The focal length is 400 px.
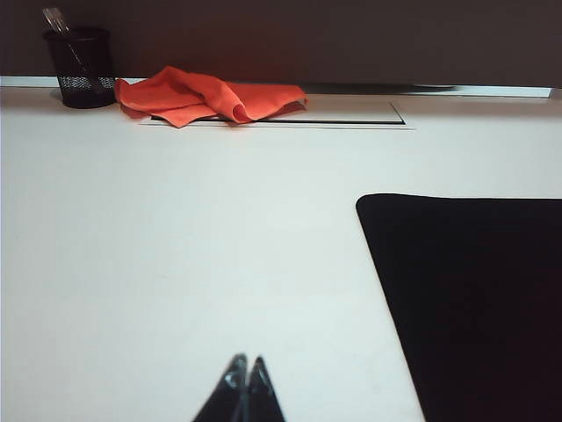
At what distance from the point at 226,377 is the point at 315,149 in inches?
13.65

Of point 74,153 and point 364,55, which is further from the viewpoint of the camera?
point 364,55

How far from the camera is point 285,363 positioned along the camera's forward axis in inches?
10.14

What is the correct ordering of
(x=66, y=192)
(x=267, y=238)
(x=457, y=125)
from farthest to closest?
(x=457, y=125) → (x=66, y=192) → (x=267, y=238)

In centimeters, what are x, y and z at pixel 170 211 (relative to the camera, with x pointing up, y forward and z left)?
(0.1, 39.6, 11.7)

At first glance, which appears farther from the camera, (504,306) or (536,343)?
(504,306)

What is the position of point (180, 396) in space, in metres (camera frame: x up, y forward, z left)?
(-0.109, 0.237, 0.064)

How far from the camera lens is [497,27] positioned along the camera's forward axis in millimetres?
645

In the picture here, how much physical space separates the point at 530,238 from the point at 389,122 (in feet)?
0.990

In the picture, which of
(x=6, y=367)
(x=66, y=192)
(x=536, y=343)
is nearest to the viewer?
(x=6, y=367)

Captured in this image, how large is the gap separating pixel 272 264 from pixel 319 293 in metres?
0.050

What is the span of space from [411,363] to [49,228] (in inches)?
12.94

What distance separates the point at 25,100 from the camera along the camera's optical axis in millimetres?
646

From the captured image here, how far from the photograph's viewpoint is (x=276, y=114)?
0.627 m

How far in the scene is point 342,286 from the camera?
0.317 m

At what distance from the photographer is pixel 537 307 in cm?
29.9

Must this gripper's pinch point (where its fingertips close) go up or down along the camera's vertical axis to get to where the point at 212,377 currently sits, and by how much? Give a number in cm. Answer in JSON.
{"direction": "down", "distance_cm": 6.5}

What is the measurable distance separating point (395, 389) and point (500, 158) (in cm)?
38.7

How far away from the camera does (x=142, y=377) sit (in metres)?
0.247

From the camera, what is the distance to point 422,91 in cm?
74.4

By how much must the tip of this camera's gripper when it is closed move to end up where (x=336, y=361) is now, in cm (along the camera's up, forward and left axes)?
(-5.9, 16.5, -4.1)

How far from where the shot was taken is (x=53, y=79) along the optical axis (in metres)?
0.685

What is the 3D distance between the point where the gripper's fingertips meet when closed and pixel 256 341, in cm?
18.4

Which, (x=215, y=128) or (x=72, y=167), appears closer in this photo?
(x=72, y=167)

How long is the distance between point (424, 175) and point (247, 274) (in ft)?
0.866

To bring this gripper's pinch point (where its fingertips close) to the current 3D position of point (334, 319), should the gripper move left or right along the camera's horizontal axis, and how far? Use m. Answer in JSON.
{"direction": "right", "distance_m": 0.042}

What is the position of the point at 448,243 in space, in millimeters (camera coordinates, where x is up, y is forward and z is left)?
(-29, 361, -144)
